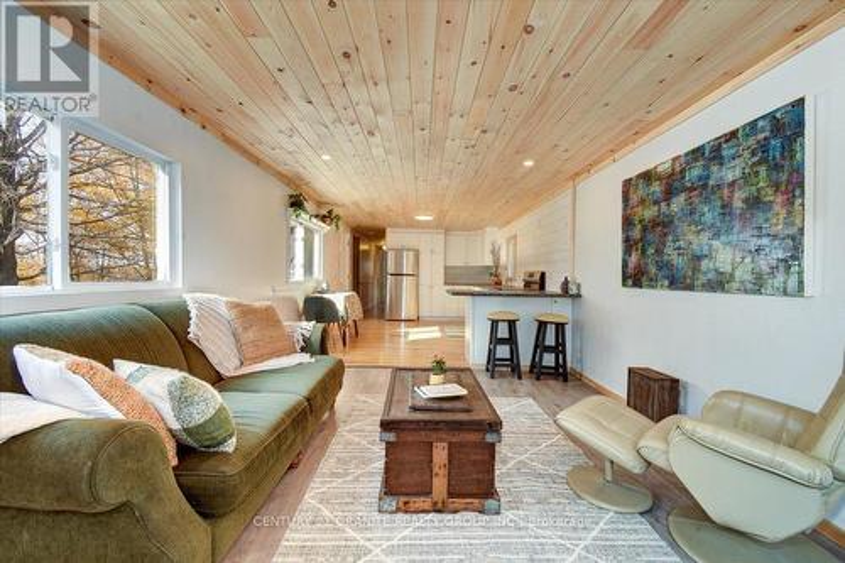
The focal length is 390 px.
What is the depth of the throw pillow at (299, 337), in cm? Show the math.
Endpoints: (300, 321), (300, 351)
True size ~ 24.9 cm
Size in pixels = 351 - 321 = 30 px
Depth = focal length * true size / size in pixels = 390 * 24.9 / 30 = 323.7 cm
